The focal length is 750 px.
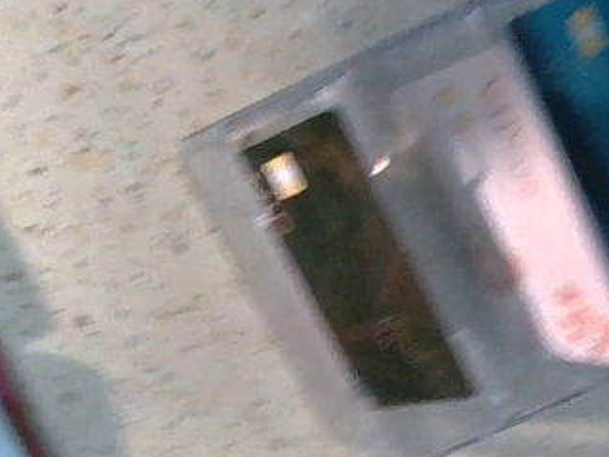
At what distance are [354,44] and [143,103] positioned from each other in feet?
0.212

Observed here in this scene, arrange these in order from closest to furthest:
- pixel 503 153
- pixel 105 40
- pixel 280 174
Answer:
pixel 503 153 < pixel 280 174 < pixel 105 40

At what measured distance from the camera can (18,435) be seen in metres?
0.235

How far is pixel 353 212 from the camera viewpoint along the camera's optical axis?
19.4cm

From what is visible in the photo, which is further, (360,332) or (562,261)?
(360,332)

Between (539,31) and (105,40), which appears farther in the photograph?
(105,40)

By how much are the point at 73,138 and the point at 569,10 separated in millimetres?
144

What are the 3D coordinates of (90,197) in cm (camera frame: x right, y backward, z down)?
(-6.2, -23.2, -0.9)

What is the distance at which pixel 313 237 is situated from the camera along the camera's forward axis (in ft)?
0.677

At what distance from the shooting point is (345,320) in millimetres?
213

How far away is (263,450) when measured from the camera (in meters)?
0.244

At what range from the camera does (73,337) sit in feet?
0.780

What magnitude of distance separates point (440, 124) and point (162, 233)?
9.2cm

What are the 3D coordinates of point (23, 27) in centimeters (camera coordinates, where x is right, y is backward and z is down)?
(-7.8, -22.4, -5.7)

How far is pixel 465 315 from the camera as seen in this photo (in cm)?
20.9

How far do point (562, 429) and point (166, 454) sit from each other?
13.1cm

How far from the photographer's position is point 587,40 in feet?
0.570

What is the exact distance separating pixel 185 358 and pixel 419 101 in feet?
0.356

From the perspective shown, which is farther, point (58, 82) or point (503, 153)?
point (58, 82)

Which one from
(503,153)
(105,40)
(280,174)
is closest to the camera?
(503,153)

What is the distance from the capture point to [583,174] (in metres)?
0.199

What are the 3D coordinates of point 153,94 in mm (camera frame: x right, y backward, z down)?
(-43, -228, -39)

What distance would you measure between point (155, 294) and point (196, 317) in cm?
1.4
